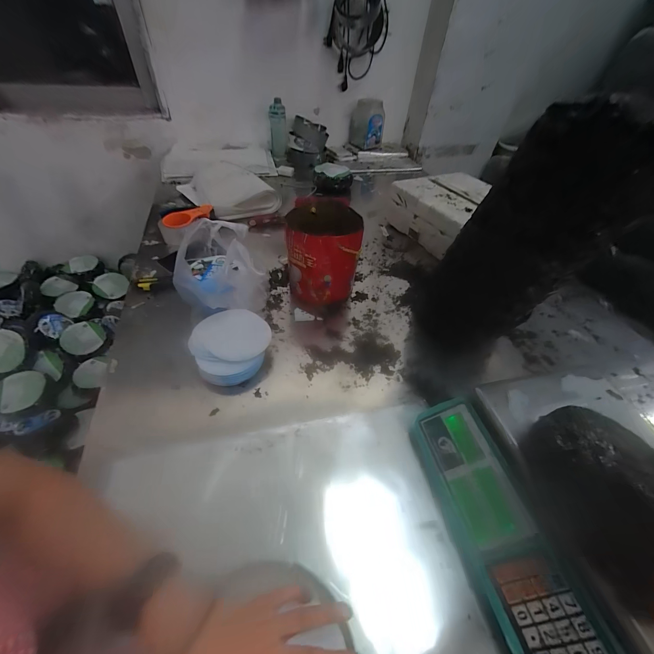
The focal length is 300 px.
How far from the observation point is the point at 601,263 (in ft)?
3.823

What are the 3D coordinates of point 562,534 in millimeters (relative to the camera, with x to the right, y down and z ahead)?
(271, 238, 340)

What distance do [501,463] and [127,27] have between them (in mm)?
1652

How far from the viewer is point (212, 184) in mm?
1206

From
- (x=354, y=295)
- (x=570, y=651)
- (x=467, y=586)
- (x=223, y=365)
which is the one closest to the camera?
(x=570, y=651)

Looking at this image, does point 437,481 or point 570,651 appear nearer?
point 570,651

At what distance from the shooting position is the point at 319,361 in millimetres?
598

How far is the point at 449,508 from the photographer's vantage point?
0.411m

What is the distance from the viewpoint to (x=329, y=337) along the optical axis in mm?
646

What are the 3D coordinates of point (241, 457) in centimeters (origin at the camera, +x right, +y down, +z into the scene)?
(-13.2, 20.3, 46.0)

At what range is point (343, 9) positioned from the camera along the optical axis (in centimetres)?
99.4

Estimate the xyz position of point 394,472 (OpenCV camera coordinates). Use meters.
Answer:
(0.103, 0.224, 0.456)

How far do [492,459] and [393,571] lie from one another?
20.0 centimetres

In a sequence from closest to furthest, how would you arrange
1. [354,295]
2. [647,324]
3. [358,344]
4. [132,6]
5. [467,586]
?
[467,586]
[358,344]
[354,295]
[132,6]
[647,324]

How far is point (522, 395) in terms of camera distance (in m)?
0.434

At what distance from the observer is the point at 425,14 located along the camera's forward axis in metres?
1.247

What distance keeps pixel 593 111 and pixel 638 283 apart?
1.170 m

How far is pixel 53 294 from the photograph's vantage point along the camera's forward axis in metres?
1.383

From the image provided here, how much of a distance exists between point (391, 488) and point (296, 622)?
204 millimetres

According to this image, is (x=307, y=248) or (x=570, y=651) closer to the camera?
(x=570, y=651)

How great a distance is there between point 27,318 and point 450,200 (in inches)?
66.83

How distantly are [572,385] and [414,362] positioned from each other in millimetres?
255

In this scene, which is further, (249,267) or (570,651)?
(249,267)
